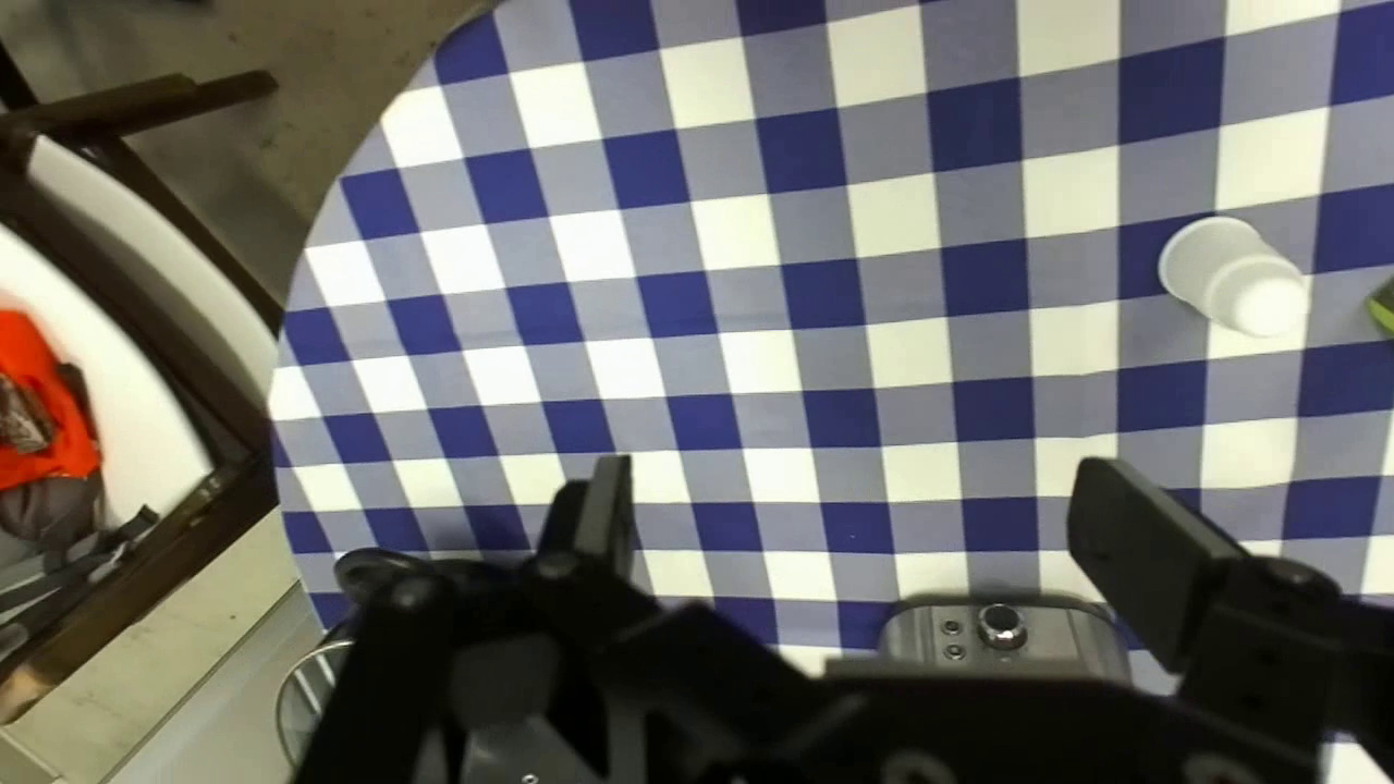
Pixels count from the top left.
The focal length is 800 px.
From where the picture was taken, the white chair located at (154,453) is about 87 centimetres away.
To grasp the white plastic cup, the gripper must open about 4 centimetres.
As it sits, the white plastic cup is 7 centimetres tall.
